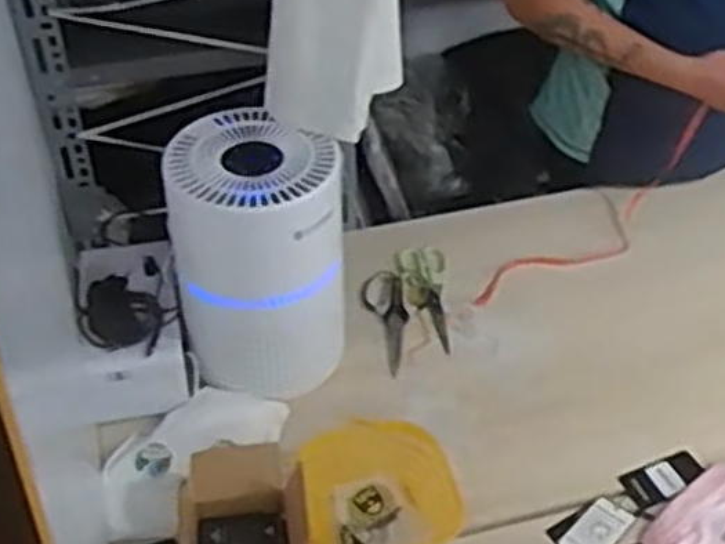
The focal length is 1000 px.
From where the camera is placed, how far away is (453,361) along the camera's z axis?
4.246ft

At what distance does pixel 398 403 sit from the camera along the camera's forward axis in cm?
121.8

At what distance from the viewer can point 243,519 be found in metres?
1.06

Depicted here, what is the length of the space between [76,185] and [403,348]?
1.590 feet

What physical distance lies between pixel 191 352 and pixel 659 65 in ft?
2.39

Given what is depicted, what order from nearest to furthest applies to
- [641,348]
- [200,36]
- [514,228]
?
[200,36] → [641,348] → [514,228]

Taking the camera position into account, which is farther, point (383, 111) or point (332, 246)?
point (383, 111)

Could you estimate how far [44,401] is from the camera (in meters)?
1.14

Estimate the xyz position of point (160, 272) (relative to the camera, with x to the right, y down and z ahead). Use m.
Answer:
(-0.254, 0.001, 1.259)

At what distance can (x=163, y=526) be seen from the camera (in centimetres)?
112.2

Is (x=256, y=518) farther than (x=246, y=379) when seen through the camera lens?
No

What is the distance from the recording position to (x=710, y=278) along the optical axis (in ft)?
4.64

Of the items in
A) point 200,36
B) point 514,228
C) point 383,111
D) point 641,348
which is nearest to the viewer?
point 200,36

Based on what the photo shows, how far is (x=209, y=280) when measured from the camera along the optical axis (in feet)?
3.64

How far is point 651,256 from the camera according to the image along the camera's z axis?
144.8 centimetres

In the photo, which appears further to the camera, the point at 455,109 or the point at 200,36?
the point at 455,109

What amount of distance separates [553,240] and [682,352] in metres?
0.26

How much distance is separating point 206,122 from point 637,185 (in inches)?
28.70

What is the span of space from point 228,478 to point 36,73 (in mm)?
551

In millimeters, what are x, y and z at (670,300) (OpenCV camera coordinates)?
(425, 39, 1375)

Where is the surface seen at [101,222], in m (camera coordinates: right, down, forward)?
(-0.357, -0.067, 1.363)

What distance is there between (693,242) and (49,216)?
0.91 m

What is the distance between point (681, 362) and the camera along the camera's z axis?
1282 mm
